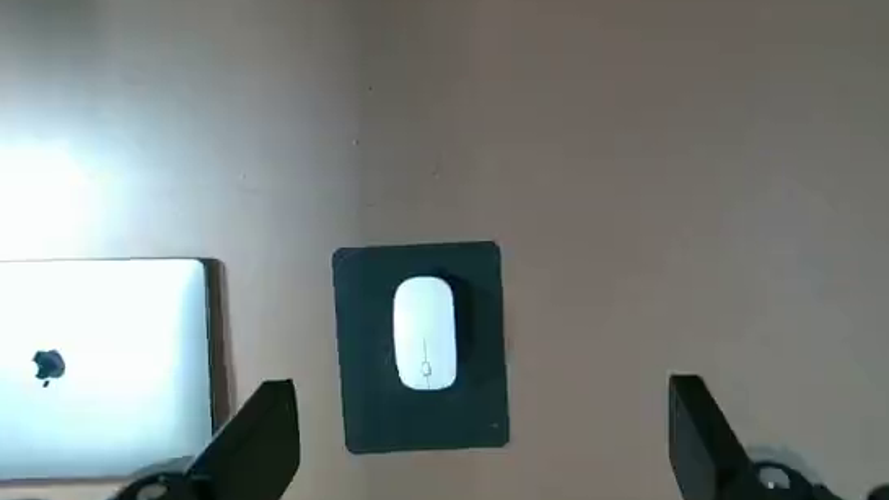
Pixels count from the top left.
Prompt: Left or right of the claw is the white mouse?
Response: Left.

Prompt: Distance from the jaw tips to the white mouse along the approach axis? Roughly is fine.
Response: 41 centimetres.

